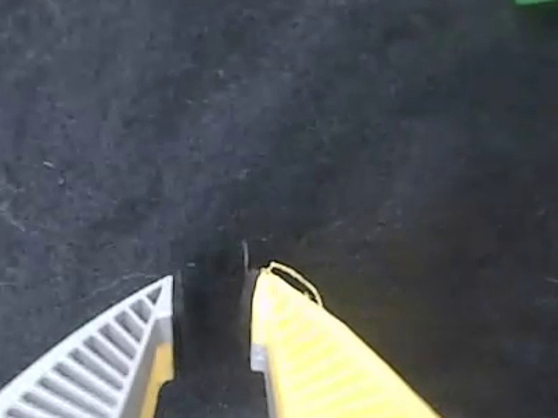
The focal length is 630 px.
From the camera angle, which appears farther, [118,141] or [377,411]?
[118,141]

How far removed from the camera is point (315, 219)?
0.404 ft

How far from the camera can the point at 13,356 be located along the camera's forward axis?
0.125 metres

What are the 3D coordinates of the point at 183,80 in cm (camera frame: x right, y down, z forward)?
(-1.8, -2.4, 11.6)

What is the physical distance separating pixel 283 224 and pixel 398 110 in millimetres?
30

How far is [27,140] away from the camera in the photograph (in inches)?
4.58

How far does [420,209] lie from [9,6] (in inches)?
3.38

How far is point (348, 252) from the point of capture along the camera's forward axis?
12.5 centimetres

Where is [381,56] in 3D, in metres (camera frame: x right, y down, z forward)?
(0.019, -0.028, 0.118)

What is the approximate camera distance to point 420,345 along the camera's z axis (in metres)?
0.130

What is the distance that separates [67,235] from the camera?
0.120 meters

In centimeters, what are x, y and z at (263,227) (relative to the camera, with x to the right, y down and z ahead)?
(-0.3, 0.4, 12.3)

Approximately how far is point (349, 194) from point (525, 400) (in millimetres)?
56

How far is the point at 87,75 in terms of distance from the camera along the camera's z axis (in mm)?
115

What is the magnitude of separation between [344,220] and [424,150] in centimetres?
2.0

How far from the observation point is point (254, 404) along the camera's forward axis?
131 millimetres

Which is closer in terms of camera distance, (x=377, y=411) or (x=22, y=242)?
(x=377, y=411)

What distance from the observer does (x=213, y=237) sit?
0.122 m

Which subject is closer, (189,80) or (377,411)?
(377,411)

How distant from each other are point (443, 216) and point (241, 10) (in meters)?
0.055
